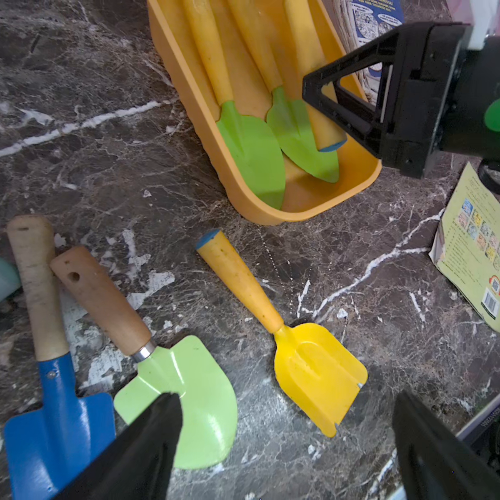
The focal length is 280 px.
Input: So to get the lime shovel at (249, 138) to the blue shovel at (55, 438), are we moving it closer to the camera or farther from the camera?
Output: closer
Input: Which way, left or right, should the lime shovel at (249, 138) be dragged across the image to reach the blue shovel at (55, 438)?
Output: left
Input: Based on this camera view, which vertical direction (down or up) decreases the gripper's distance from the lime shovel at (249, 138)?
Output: up
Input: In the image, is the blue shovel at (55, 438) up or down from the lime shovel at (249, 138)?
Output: down
